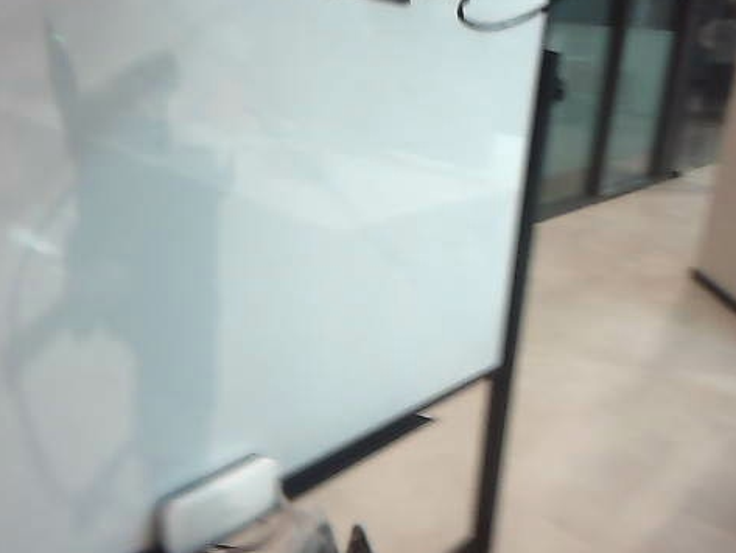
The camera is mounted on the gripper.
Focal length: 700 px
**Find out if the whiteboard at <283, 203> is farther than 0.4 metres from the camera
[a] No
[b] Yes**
b

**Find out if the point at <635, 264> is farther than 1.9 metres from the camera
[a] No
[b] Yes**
b

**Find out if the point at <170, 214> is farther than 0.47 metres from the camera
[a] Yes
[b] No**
a

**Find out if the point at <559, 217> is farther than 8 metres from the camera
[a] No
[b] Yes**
a

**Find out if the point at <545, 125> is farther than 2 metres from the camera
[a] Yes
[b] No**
b

